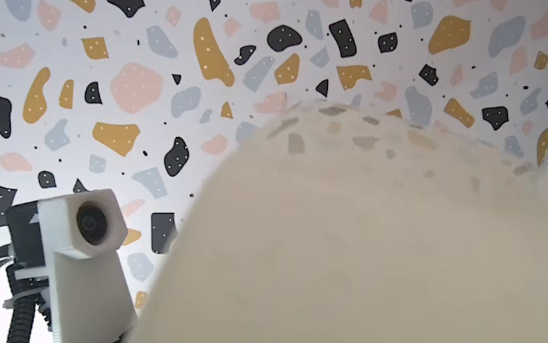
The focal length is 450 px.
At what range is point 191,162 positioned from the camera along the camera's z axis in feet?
2.081

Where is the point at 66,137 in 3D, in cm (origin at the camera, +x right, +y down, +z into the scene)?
(-25.2, -3.2, 62.8)

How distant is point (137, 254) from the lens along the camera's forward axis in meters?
0.655

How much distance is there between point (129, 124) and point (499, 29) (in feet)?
1.656

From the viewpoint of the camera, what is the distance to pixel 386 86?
618mm

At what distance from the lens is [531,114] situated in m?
0.624

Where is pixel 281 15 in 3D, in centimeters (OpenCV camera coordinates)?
(1.6, -17.6, 60.2)

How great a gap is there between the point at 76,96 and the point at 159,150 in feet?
0.356

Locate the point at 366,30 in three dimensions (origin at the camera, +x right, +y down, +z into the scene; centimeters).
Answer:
(12.6, -16.6, 60.4)

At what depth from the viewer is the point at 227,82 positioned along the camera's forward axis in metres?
0.617

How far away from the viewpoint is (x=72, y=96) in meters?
0.619

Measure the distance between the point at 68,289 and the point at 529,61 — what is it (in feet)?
2.062

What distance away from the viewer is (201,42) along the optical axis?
0.608 meters

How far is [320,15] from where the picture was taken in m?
0.602

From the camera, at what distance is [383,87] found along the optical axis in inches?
24.31
